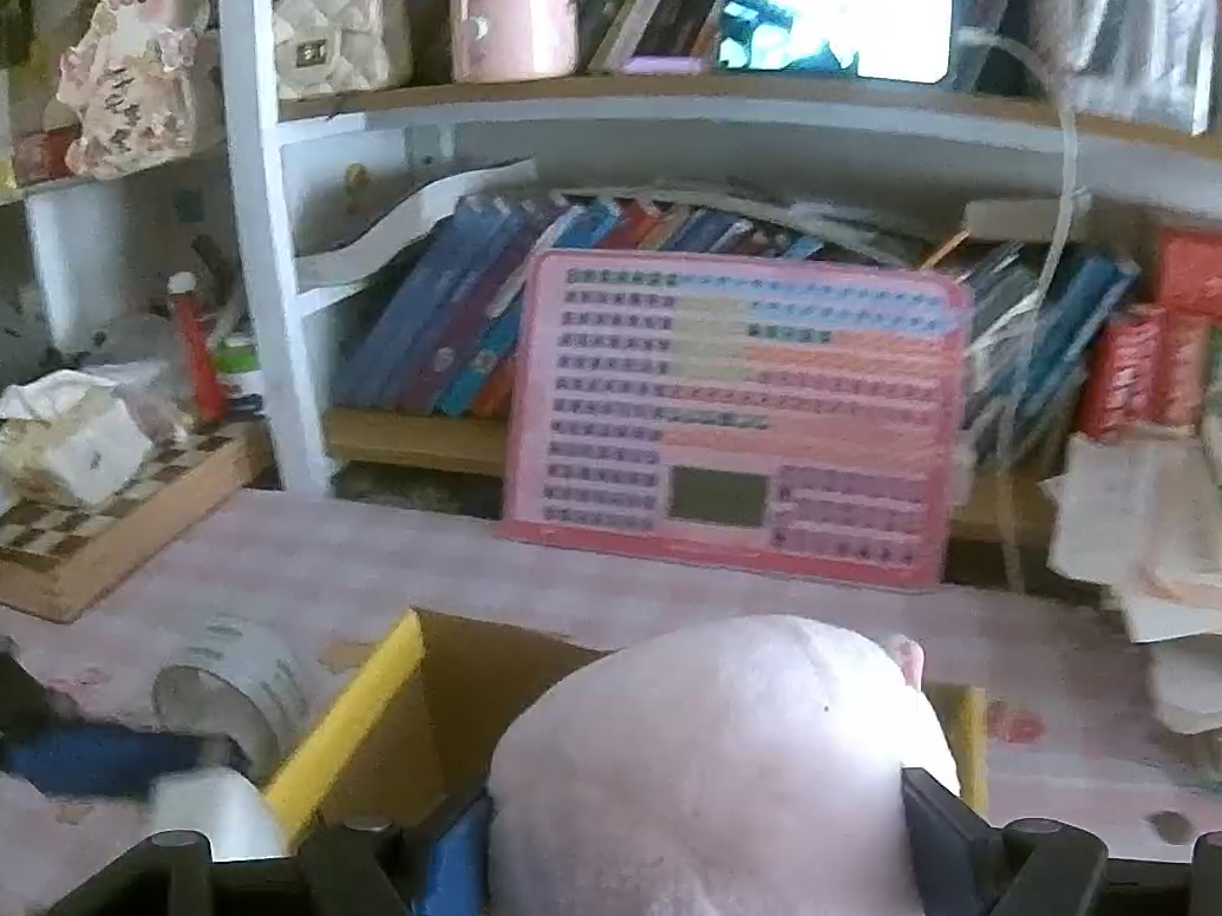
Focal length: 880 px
If a cover slid in from the right edge of the image, would the pink plush toy seen at column 716, row 815 be hidden after or before the white plug seen at column 214, row 815?
before
In a top-to-bottom list of what's in the photo, would the pink keyboard toy seen at column 738, row 414 be placed ahead of the pink plush toy seen at column 716, row 815?
yes
Would the white plug seen at column 214, row 815 need a longer hook than the pink plush toy seen at column 716, row 815 to pull it in to the camera?
yes
Towing the pink keyboard toy seen at column 738, row 414 and the pink plush toy seen at column 716, row 815 away from the lens together, is the pink keyboard toy seen at column 738, row 414 the trailing one?
no
Rotate this picture by 180°. Which side is the pink plush toy seen at column 716, row 815 on relative to the white plug seen at column 214, row 815, left or right?
left
